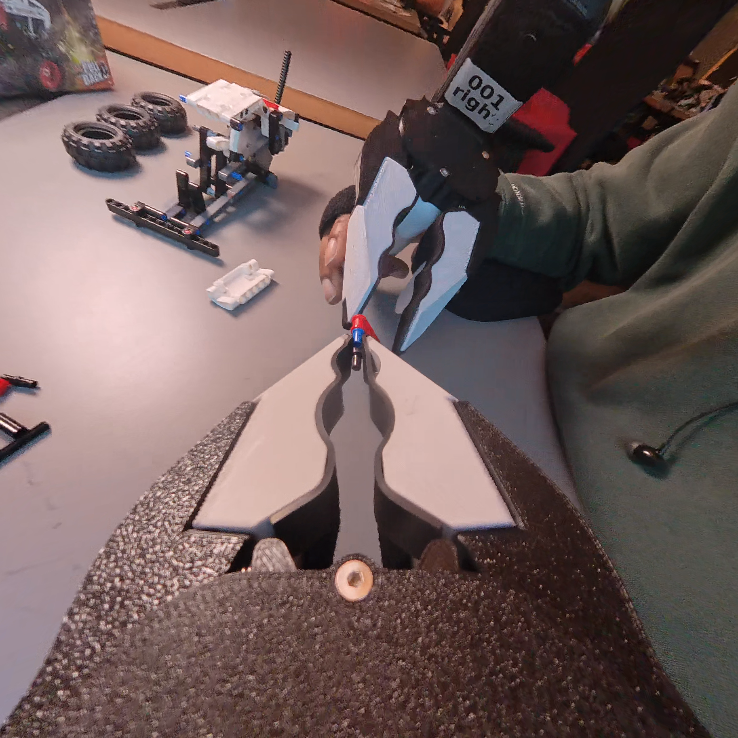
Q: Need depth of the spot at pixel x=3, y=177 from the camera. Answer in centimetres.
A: Its depth is about 27.4 centimetres.
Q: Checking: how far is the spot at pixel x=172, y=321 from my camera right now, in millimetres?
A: 236 millimetres.
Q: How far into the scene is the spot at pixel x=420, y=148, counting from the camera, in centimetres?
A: Close to 19.3 centimetres.
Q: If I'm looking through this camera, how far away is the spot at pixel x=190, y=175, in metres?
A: The depth is 0.352 metres.
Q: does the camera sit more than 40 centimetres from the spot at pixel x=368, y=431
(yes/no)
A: No
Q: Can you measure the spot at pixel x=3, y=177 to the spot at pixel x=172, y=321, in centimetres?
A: 21.4 centimetres or so.
